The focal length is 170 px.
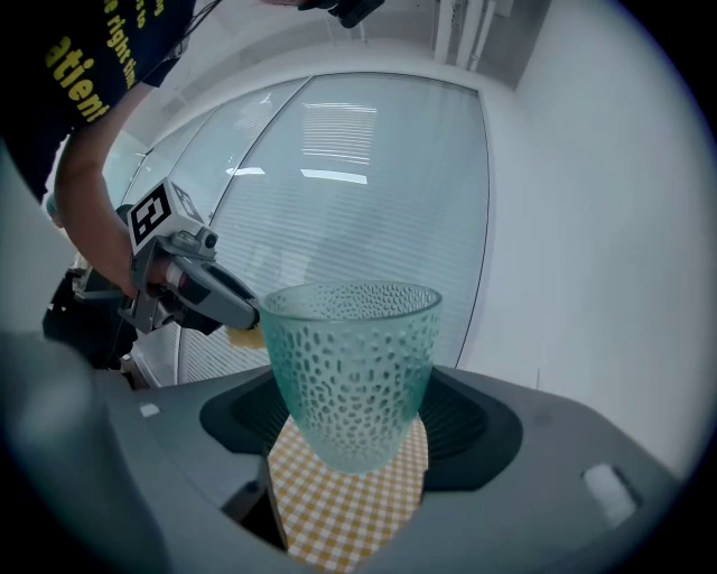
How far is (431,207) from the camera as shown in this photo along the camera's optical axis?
485 millimetres

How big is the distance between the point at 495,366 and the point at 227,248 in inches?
40.02

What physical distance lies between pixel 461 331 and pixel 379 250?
33.8 centimetres

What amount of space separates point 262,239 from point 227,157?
2.132 ft

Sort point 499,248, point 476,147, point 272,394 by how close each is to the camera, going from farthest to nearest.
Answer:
point 476,147 > point 499,248 > point 272,394

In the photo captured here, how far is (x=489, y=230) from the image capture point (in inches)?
17.24

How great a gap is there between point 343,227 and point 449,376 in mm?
516

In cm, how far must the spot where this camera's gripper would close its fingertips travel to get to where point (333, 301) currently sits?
4.4

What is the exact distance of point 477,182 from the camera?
18.32 inches

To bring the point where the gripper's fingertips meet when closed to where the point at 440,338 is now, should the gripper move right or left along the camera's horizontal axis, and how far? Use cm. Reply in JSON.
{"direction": "right", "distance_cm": 24.2}

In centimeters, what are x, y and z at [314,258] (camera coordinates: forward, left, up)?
(52.2, 14.1, 8.0)

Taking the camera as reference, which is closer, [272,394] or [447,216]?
[272,394]

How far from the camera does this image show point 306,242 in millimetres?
531

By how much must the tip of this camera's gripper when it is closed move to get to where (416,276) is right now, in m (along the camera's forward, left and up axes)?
(0.368, -0.174, 0.074)

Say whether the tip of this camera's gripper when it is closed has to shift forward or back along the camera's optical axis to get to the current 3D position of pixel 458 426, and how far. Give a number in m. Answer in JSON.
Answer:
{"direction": "back", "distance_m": 0.059}

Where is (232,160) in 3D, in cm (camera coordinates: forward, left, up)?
(63.7, 65.7, 64.0)

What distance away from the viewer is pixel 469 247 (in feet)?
1.487

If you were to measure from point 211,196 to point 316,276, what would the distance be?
29.34 inches

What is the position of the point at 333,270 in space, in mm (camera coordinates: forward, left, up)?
(509, 78, 40)

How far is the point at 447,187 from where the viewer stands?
0.483 meters

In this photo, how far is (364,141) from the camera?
0.546m

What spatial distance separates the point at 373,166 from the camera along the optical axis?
52.9cm

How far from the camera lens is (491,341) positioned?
39.1 cm

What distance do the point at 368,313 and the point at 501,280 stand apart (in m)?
0.515

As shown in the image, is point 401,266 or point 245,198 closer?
point 401,266

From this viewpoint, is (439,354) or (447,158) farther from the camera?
(447,158)

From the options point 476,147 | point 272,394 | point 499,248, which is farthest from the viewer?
point 476,147
